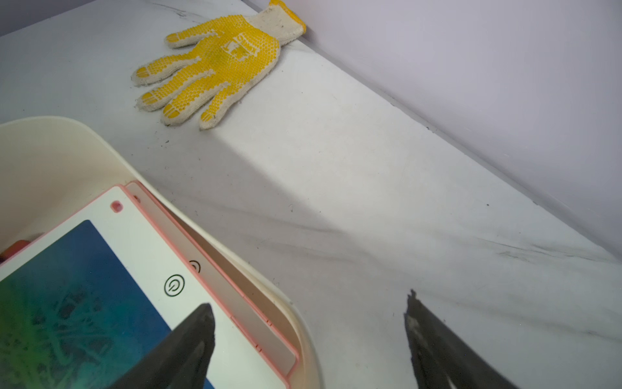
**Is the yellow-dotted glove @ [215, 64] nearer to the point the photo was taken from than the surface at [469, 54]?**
No.

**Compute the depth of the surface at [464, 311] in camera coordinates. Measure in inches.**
7.0in.

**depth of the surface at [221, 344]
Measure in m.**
0.138m.

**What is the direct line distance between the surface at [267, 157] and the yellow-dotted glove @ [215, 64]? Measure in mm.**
146mm.

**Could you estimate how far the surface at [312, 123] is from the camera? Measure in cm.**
25.1cm.

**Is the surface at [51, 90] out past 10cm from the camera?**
Yes.

